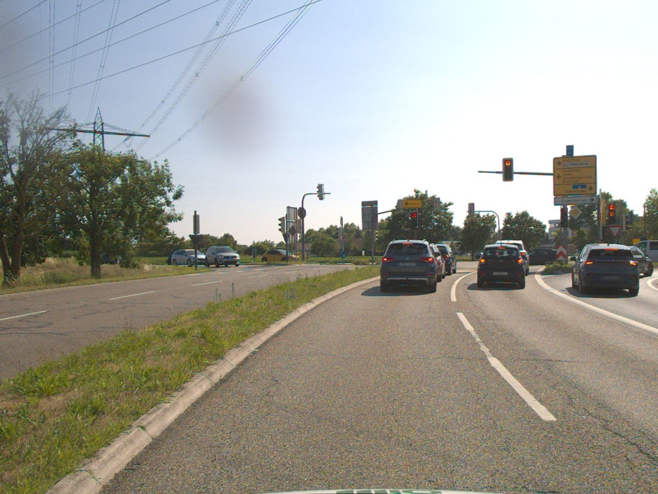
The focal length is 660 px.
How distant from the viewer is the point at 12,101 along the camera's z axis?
2283cm

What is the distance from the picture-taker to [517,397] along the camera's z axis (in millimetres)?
6555

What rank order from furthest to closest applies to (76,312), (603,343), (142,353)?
(76,312)
(603,343)
(142,353)

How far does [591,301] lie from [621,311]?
7.58ft

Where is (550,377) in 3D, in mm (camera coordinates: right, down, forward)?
(2524, 1415, 7501)

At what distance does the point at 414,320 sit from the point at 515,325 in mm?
1935

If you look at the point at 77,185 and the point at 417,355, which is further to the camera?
the point at 77,185

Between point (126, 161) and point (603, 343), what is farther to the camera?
point (126, 161)

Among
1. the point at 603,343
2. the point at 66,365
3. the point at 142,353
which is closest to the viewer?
the point at 66,365

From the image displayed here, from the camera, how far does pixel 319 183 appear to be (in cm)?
5842

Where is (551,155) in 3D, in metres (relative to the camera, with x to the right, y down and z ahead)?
(13.41, -5.23, 39.58)

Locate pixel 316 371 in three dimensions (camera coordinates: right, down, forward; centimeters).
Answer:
(-15, 139, 784)

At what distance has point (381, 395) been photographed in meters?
6.73

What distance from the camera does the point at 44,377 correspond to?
21.2ft

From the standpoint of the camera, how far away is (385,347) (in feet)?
31.4

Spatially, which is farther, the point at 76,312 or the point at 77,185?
the point at 77,185

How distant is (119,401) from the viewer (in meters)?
5.69

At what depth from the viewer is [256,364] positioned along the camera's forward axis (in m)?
8.19

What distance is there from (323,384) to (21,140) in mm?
18395

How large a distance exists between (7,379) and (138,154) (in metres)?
23.0

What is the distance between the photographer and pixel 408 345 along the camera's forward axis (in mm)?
9771

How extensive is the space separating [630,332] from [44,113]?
19.2 meters

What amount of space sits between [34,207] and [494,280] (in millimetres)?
18979
